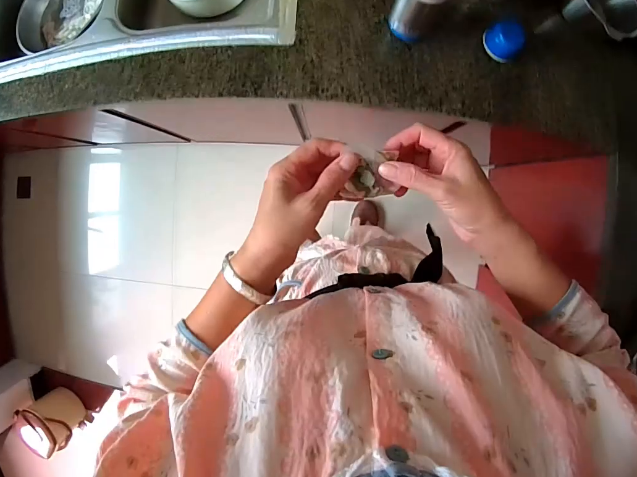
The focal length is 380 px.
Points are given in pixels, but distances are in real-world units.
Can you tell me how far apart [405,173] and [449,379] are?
18.0cm

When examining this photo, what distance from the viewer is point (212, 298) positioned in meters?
0.336

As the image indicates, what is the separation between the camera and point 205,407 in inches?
8.81

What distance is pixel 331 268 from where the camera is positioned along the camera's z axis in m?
0.463

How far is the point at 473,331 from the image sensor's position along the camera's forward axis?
25.9cm

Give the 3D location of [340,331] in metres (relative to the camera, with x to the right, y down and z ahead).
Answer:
(0.018, 0.077, 0.306)

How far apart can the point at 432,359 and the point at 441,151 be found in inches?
7.43

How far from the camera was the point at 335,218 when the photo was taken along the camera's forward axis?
4.500ft

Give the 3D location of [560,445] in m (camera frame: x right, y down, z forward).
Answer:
(0.145, 0.118, 0.163)

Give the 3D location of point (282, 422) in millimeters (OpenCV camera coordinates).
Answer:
(-20, 107, 202)

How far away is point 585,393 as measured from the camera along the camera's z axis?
0.193 m

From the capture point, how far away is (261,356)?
257mm

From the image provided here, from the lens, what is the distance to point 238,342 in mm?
283

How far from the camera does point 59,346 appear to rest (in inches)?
58.23
